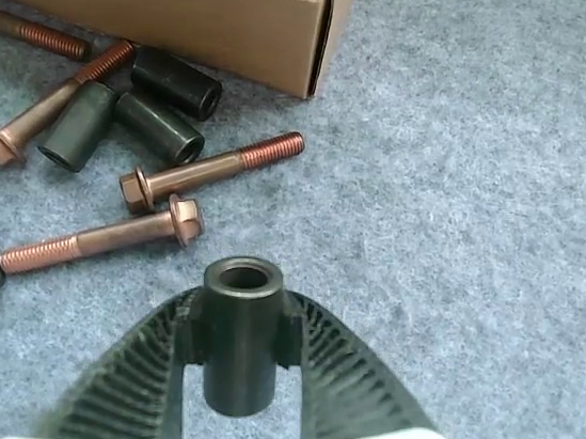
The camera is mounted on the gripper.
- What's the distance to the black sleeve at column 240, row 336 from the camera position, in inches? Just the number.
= 4.4
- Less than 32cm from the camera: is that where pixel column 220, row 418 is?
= yes
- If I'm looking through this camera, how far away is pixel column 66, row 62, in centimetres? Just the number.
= 20.8
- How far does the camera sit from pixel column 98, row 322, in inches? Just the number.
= 7.0
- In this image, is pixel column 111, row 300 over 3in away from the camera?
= yes
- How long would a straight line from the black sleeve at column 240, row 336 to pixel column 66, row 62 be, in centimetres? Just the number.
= 16.0
